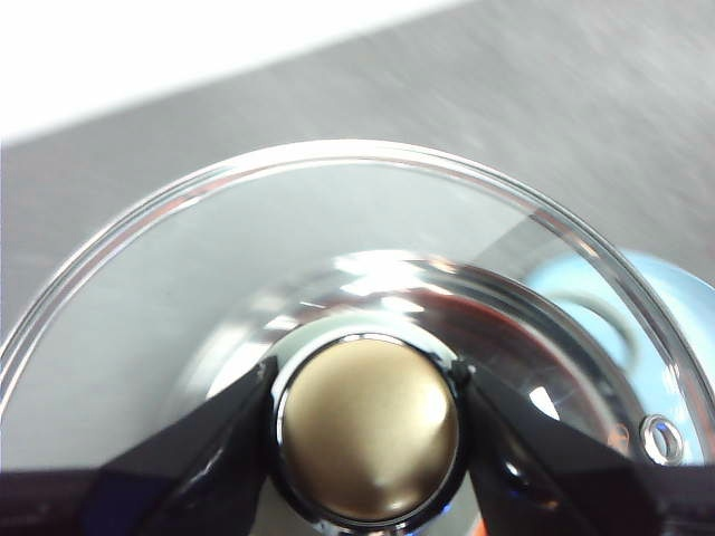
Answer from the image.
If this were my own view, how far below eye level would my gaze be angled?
54 degrees.
